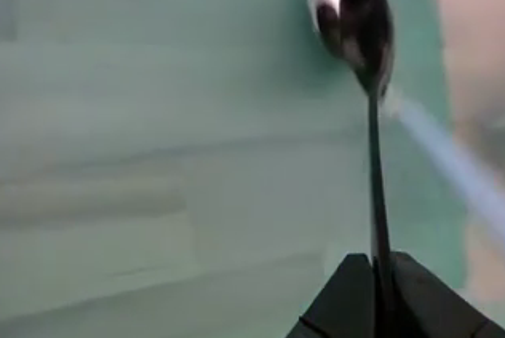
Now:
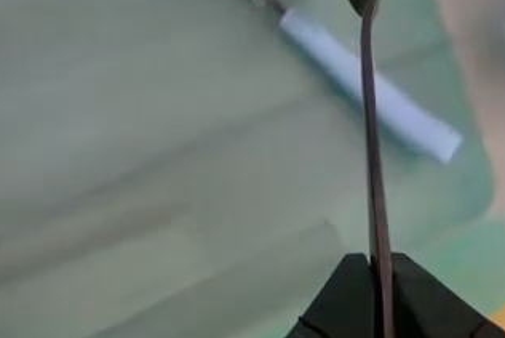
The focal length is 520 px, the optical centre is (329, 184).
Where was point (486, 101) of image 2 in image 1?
[473, 185]
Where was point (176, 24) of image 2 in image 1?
[227, 37]
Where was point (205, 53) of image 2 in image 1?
[246, 70]
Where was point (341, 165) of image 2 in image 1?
[340, 206]
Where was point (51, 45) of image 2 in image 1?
[112, 20]
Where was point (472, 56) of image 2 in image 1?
[468, 142]
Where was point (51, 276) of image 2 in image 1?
[44, 235]
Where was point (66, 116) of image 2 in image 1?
[106, 86]
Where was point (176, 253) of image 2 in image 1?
[171, 247]
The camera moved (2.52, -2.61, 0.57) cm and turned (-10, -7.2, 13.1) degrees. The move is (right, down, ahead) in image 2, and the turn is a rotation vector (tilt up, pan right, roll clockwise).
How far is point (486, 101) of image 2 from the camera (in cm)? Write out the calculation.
In image 1: (473, 185)
Lens distortion: small
Corrected for the turn = (473, 185) rotated by (10, 7.2, -13.1) degrees = (535, 49)
Shift in y = 49 − 101 = -52 px
Pixels from centre = 49 − 184 = -135 px
Depth = (focal length × move down − pixels from centre × move ahead) / shift = (520 × (-2.61) − (-135) × 0.57) / (-52) = (-1357.2 − (-76.95)) / (-52) = -1280.25 / (-52) = 24.6 cm
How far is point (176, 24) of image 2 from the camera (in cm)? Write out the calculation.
In image 1: (227, 37)
Lens distortion: small
Corrected for the turn = (227, 37) rotated by (10, 7.2, -13.1) degrees = (247, -41)
Shift in x = 247 − 176 = 71 px
Pixels from centre = 247 − 329 = -82 px
Depth = (focal length × move right − pixels from centre × move ahead) / shift = (520 × 2.52 − (-82) × 0.57) / 71 = (1310.4 − (-46.74)) / 71 = 1357.14 / 71 = 19.1 cm
